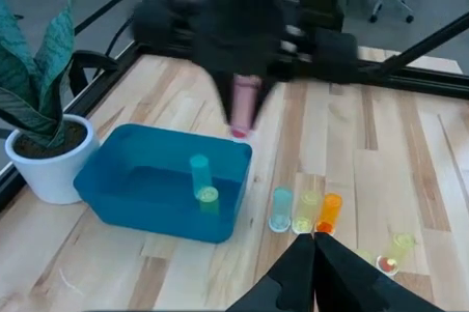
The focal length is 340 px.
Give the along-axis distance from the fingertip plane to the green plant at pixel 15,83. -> approximately 25.6 cm
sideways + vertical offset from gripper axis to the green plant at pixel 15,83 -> left: 28.5 cm; up: 4.2 cm
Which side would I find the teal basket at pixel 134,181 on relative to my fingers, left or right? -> left
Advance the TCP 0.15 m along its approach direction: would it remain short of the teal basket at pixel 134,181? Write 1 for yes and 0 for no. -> 1
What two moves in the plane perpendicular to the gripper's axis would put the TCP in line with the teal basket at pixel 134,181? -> left: 21.9 cm; down: 9.1 cm
